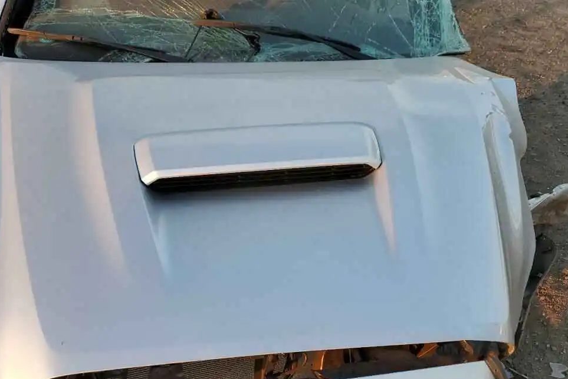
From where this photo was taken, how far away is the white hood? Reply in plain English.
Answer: Around 1.85 m.
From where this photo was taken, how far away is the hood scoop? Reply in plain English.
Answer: Around 1.97 m.
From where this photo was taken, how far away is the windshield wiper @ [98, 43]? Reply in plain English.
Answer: Around 2.40 m.
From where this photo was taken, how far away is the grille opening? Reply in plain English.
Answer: Around 2.00 m.
